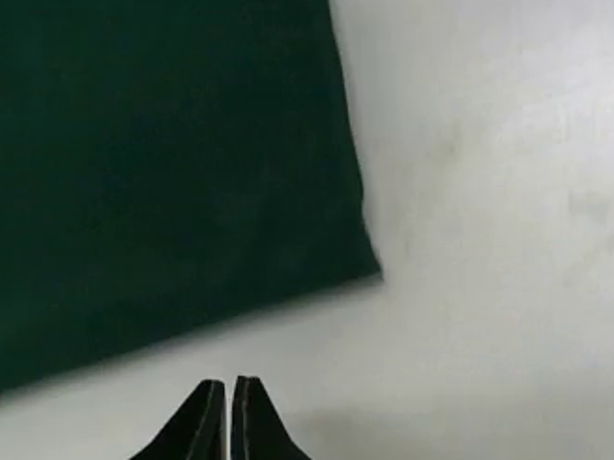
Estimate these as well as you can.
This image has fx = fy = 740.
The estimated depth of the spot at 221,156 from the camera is 22 cm.
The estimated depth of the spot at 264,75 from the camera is 21 cm.
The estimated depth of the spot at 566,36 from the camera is 20 cm.
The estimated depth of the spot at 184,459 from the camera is 10 cm.
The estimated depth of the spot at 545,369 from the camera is 20 cm.
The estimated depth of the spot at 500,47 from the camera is 20 cm.
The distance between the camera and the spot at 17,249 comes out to 24 cm.
